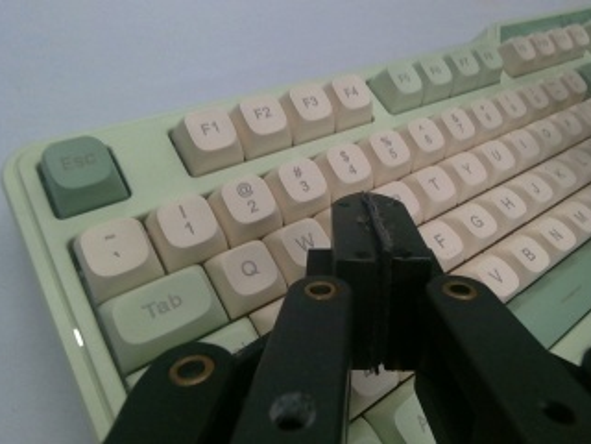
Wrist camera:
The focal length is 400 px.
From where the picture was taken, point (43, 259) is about 0.11 m away.
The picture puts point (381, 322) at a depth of 0.08 m.
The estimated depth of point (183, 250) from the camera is 0.11 m.
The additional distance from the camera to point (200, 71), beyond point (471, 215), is 0.06 m.
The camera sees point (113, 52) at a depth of 0.19 m.
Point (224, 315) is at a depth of 0.11 m.
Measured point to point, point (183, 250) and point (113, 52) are 0.13 m apart.
